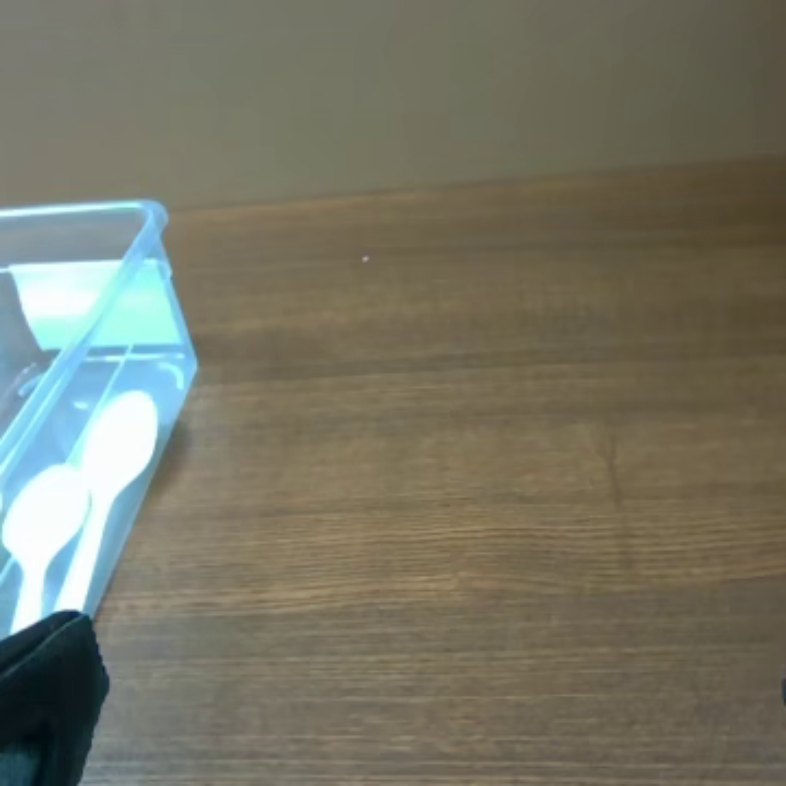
Determine the axial distance between the fingertips and the white spoon seen at x=123, y=435. I need it in centimeters. Just the number.
24.3
Check whether the white spoon seen at x=123, y=435 lies right of the TCP.
no
